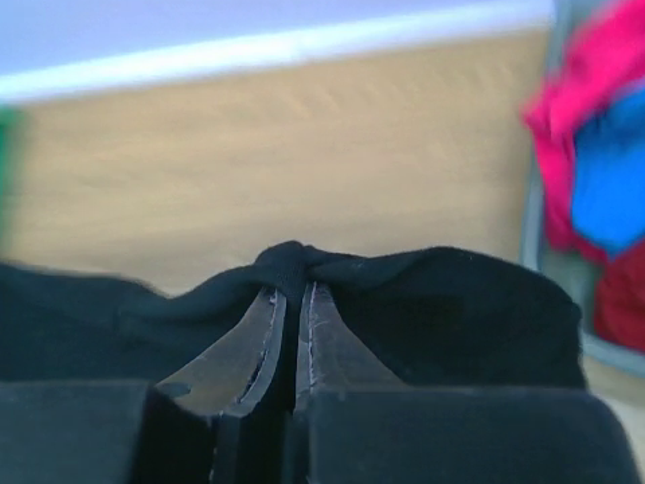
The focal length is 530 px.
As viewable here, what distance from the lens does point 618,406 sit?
1.314 feet

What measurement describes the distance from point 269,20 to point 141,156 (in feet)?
0.683

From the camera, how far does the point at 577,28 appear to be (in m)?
0.468

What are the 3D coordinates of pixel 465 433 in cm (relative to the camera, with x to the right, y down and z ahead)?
(0.9, 1.2, 3.3)

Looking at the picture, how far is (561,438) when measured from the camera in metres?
0.032

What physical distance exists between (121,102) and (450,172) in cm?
40.4

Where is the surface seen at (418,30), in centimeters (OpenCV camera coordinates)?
(10.2, -22.5, 55.5)

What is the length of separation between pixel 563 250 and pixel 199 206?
0.350m

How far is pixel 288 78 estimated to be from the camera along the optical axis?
58.3cm

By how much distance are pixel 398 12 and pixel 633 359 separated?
1.283ft

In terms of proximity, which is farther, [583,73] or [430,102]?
[430,102]

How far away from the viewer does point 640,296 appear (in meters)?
0.367

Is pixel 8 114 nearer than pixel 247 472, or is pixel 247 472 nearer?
pixel 247 472

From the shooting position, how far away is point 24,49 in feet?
1.949

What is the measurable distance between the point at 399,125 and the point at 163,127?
0.895ft

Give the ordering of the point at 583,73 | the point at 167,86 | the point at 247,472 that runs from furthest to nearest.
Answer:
1. the point at 167,86
2. the point at 583,73
3. the point at 247,472

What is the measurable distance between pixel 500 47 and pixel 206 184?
33.5cm

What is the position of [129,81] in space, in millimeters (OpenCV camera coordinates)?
(-237, -197, 640)

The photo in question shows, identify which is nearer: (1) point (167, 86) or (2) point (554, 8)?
(2) point (554, 8)

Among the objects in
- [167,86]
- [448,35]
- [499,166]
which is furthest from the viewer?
[167,86]

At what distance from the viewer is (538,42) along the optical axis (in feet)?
1.713

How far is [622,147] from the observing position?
0.400 m

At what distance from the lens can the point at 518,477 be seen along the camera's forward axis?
31 millimetres
